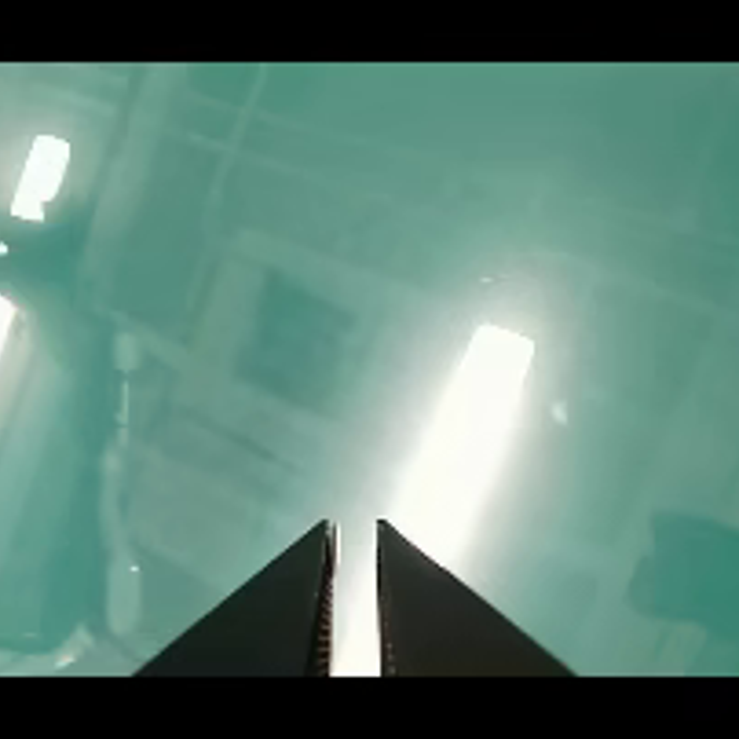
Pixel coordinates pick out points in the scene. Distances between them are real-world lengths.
From pixel column 100, row 195, how far is pixel column 477, row 404? Tell me briefly. Straight line: 23.5 centimeters.
Which is more close to camera, pixel column 583, row 166 or pixel column 104, row 173? Tell me briefly. Pixel column 583, row 166.
Find the distance between pixel column 470, row 653 and pixel column 583, row 166. Tell me briefly. Straight line: 28.9 centimeters.
From this vantage point, how far off is pixel column 470, row 653? Tell me briefly. 11.1 centimeters or so.
I'm trying to tell which is farther from the camera, pixel column 638, row 539 or pixel column 100, row 195. Tell me briefly. The more distant is pixel column 100, row 195.
Pixel column 221, row 243 — depth? Tell me briefly. Approximately 41.8 centimeters.
Tell me the distance from the camera to pixel column 477, row 404. Tell me briefly. 36.6 centimeters from the camera.
